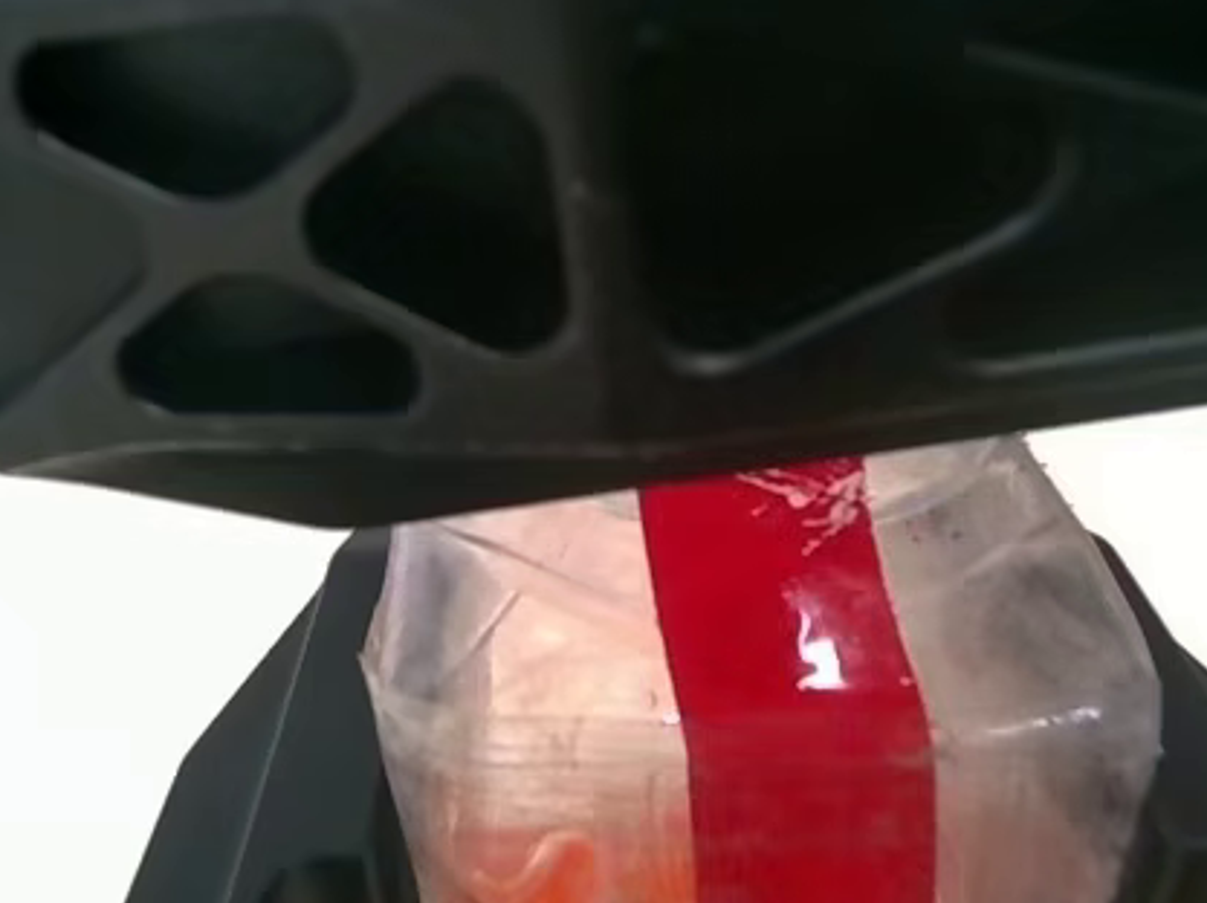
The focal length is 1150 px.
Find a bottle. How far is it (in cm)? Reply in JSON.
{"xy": [751, 829], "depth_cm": 5.9}
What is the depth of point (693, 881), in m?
0.060
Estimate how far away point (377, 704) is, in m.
0.065
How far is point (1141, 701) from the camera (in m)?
0.062
